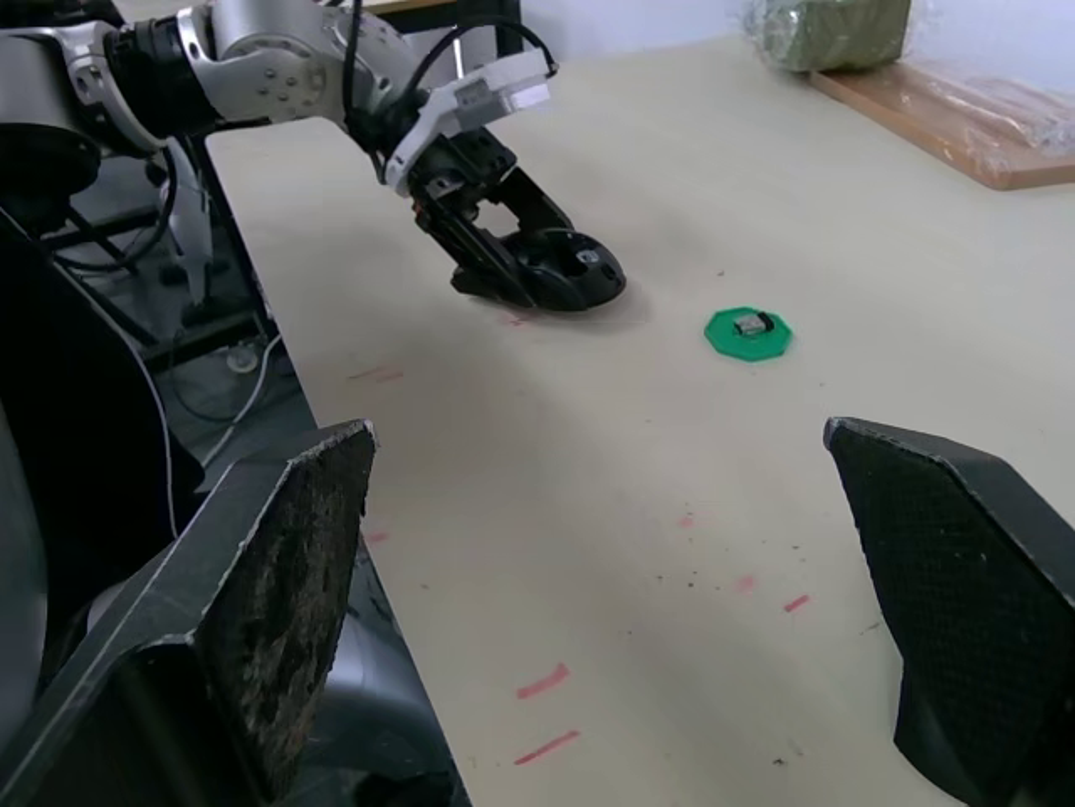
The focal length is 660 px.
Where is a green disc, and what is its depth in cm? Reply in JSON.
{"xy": [748, 335], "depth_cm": 37.6}
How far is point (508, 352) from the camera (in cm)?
38.3
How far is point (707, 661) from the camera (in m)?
0.235
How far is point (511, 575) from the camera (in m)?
0.268
